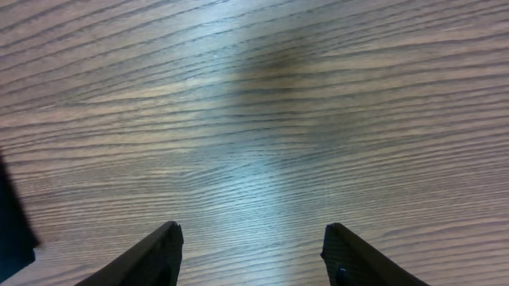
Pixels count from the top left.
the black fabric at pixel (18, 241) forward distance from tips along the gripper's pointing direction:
108 mm
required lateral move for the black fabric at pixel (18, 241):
Left
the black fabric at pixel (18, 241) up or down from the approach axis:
Down
